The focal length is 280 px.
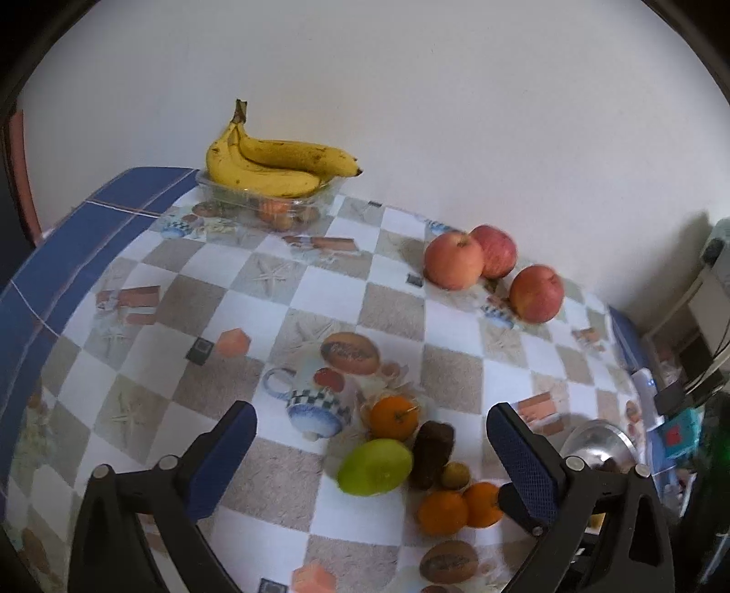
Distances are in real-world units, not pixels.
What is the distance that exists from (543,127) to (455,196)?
0.620 ft

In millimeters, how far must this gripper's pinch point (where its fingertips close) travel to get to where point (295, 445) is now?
97

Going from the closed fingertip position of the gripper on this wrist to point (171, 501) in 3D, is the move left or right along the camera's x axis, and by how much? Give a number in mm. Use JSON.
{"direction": "left", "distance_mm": 50}

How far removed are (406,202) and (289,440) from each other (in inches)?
14.80

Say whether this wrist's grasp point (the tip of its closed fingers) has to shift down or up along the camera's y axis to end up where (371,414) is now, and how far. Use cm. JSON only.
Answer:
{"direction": "down", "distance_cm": 3.4}

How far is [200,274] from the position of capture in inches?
9.98

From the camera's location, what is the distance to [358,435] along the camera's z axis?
20.4cm

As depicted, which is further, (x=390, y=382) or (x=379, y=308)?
(x=379, y=308)

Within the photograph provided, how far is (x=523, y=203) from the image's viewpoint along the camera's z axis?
37.4 cm

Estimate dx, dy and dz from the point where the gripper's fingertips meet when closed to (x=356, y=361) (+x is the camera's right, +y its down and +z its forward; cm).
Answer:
(-1.1, 0.1, 11.0)

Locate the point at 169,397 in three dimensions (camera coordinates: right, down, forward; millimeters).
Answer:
(-160, 62, 176)

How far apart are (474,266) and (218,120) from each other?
1.522ft

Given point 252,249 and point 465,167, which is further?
point 465,167

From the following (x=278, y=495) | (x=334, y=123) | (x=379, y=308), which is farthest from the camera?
(x=334, y=123)

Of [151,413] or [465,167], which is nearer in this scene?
[151,413]

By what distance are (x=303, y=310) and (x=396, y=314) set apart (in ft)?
0.302

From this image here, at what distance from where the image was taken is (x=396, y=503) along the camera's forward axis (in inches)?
6.90

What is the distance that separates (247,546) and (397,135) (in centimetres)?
48.1

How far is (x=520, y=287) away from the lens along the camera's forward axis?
0.321 m

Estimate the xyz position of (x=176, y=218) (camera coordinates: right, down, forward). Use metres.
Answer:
(-0.266, -0.141, 0.301)

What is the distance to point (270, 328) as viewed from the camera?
23.9 centimetres

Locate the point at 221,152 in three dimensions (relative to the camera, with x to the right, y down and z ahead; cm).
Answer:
(-19.2, -21.8, 27.9)

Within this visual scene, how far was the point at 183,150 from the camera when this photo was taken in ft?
1.197

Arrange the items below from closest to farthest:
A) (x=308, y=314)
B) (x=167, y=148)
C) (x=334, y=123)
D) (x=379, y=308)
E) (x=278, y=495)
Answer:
(x=278, y=495)
(x=308, y=314)
(x=379, y=308)
(x=334, y=123)
(x=167, y=148)

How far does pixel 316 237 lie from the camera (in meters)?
0.334

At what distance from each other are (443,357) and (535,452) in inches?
7.59

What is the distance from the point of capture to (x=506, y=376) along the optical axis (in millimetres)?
265
